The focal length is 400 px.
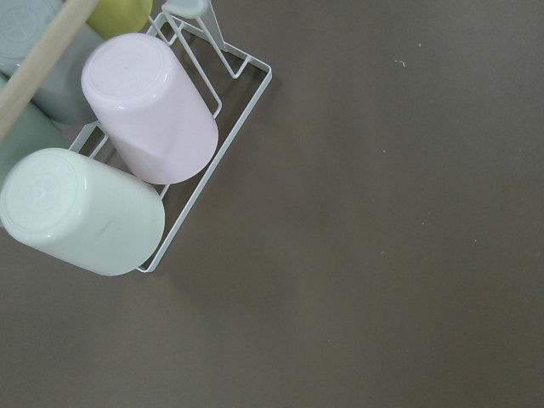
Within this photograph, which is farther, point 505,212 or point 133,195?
point 505,212

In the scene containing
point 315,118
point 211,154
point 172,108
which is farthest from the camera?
point 315,118

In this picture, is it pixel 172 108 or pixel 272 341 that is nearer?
pixel 172 108

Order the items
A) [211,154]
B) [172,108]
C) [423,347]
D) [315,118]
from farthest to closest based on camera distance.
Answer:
[315,118]
[423,347]
[211,154]
[172,108]

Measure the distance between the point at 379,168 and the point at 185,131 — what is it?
19.4 cm

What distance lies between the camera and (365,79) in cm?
38.9

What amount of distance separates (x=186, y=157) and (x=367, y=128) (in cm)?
18.8

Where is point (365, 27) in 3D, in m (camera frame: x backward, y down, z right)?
(-0.398, -0.180, 0.093)

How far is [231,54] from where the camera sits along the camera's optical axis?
400 millimetres

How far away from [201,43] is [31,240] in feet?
0.90

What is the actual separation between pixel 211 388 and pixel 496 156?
335 mm

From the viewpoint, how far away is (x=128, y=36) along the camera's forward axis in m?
0.23

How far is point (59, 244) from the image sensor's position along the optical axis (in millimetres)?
219

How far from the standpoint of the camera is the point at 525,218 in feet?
1.17

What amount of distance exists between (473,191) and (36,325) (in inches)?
16.66

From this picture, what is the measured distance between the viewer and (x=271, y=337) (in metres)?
0.35

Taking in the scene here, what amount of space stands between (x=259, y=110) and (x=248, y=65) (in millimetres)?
48

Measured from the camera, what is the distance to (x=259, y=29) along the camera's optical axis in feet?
1.33

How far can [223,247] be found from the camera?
36.9 centimetres

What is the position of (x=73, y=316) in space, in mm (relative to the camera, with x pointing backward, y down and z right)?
(-366, 102, -184)

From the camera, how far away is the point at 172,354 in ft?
1.17

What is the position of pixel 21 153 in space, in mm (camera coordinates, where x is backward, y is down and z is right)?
(-261, -35, -166)

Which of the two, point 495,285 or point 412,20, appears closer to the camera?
point 495,285
